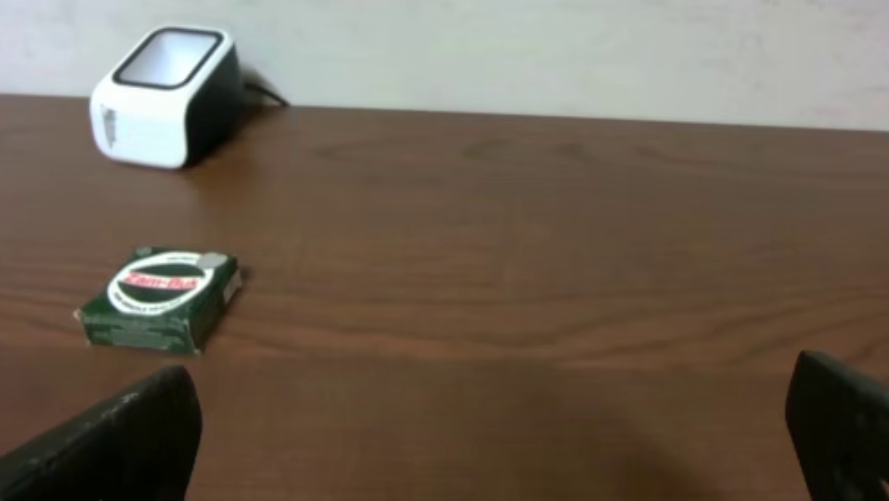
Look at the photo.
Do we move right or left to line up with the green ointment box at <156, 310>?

left

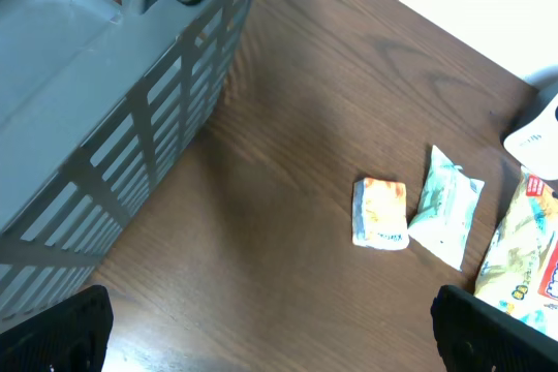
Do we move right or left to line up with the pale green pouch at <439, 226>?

right

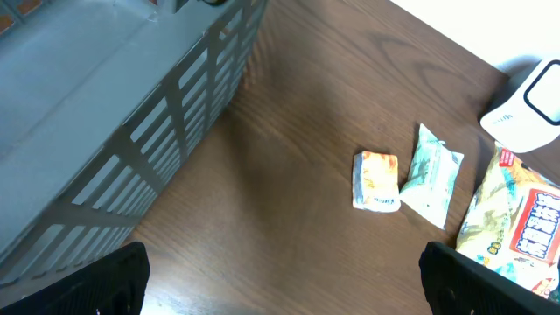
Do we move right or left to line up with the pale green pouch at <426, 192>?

right

